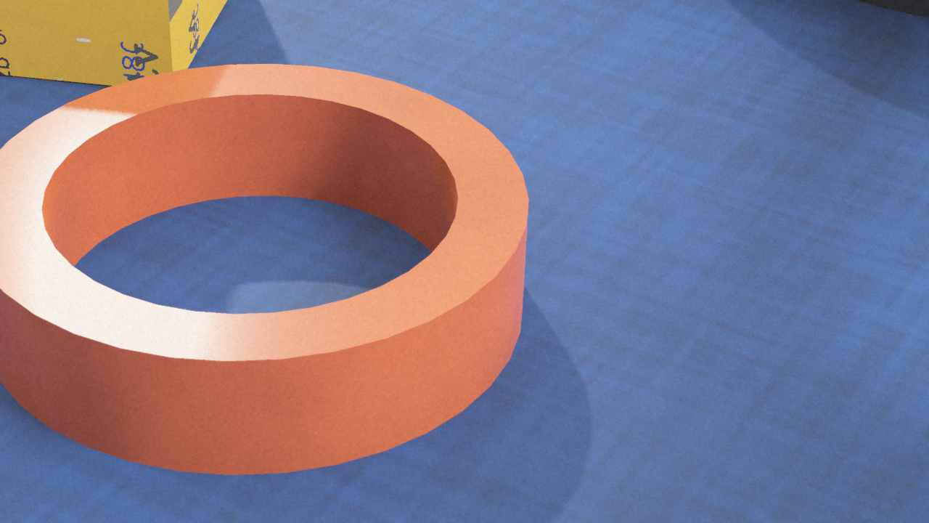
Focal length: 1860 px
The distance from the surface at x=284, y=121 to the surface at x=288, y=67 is 13 millimeters.
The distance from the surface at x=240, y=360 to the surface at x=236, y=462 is 21 millimeters.
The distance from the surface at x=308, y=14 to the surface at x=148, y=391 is 173 millimeters.
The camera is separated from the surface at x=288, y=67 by 384 millimeters.
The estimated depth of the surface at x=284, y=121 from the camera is 377 millimeters.
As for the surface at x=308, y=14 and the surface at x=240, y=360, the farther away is the surface at x=308, y=14.
